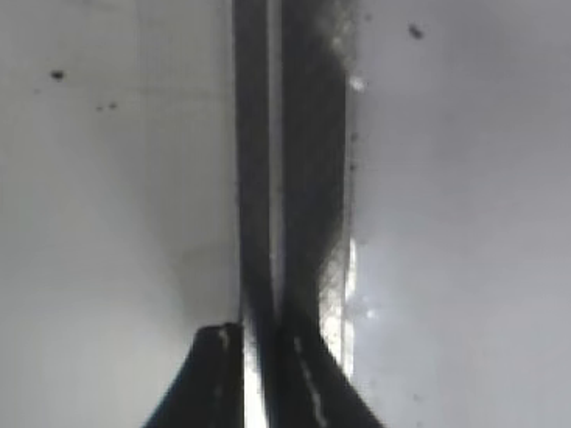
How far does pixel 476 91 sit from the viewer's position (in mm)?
109

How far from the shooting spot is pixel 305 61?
10.5 centimetres

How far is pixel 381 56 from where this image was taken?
0.347 feet

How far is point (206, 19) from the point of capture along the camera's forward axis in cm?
10.2

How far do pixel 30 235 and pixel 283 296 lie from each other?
0.132 ft

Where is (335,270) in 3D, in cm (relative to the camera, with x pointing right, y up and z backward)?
(0.8, -0.9, -12.0)

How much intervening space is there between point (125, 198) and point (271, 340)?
33 mm

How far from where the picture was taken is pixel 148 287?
4.71 inches

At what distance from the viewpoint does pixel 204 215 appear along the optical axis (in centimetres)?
11.5

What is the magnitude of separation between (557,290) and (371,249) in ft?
0.100

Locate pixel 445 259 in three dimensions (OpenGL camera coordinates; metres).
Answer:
(0.025, -0.007, -0.120)

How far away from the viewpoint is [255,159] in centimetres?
11.1

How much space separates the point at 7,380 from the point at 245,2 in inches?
2.83

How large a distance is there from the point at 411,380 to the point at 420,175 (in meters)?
0.036

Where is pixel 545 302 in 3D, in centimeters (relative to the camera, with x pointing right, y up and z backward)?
(4.1, -1.4, -12.5)

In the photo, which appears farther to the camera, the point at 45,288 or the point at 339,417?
the point at 45,288

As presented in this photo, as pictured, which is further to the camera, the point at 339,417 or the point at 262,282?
the point at 262,282

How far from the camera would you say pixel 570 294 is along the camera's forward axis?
0.125 meters

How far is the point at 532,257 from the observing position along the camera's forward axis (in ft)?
0.398

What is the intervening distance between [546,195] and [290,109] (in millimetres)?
41
